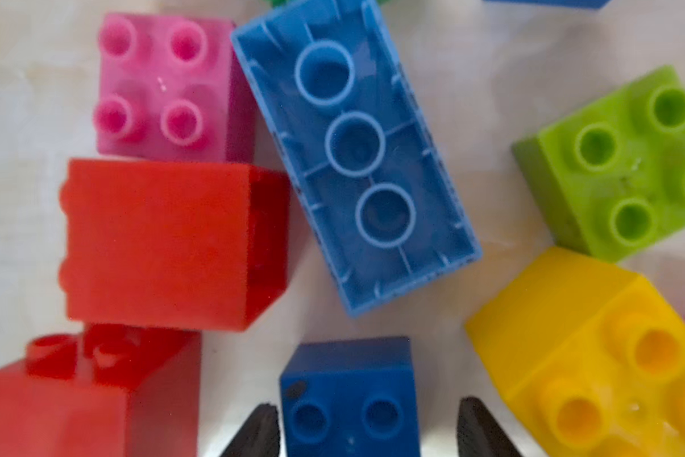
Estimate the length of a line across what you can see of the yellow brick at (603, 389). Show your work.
True span ≈ 3.1 cm
Edges: (539, 443), (684, 323)
Span in pixels = √((684 − 539)² + (443 − 323)²) = 188 px
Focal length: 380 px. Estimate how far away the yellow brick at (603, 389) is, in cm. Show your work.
Depth = focal length × true span / span in pixels = 380 × 3.1 / 188 = 6.3 cm
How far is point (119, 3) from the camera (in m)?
0.110
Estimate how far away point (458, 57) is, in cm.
10.4
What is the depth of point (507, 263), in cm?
10.5
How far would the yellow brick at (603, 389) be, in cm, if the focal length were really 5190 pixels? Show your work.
Depth = focal length × true span / span in pixels = 5190 × 3.1 / 188 = 85.6 cm
